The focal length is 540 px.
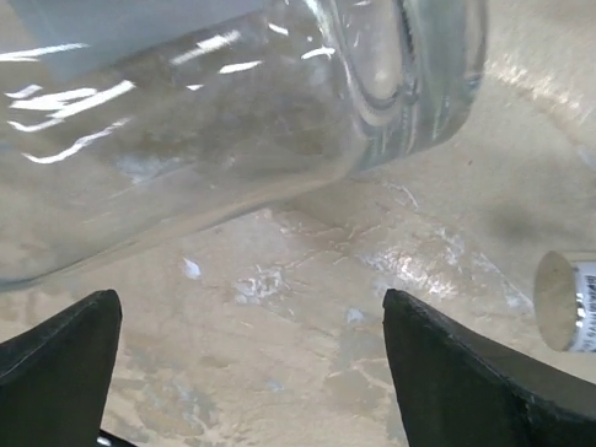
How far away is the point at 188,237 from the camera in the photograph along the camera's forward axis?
0.235 meters

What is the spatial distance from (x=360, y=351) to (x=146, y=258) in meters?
0.108

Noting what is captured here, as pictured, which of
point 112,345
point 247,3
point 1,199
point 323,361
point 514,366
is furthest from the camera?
point 323,361

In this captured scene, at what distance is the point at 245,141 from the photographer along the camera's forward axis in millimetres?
214

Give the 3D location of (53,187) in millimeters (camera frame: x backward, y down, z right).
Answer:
(-221, -16, -105)

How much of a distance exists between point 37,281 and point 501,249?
21.1cm

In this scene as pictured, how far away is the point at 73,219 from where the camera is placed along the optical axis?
22.6 centimetres

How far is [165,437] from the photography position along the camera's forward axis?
0.886 feet

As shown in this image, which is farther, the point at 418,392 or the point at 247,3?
the point at 247,3

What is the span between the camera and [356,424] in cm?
26.2

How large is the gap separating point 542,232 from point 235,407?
0.532 feet

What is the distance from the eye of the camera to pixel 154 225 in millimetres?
231

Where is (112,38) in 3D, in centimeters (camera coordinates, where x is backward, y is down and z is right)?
(-20.4, -7.2, -7.2)

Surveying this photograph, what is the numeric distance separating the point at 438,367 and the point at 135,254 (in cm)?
17.4

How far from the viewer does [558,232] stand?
22.9 centimetres

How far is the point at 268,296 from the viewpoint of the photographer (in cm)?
24.3

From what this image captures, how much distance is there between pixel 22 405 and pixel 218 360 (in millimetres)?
163

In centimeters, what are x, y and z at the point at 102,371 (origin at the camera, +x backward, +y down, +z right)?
(-13.3, 3.8, -5.1)

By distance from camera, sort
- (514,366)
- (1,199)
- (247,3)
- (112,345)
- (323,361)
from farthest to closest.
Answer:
(323,361) > (1,199) > (247,3) > (112,345) > (514,366)

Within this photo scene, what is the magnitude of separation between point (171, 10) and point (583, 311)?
0.174 meters

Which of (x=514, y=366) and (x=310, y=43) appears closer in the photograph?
(x=514, y=366)

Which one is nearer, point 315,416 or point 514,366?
point 514,366

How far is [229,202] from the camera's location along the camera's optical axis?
0.228 meters
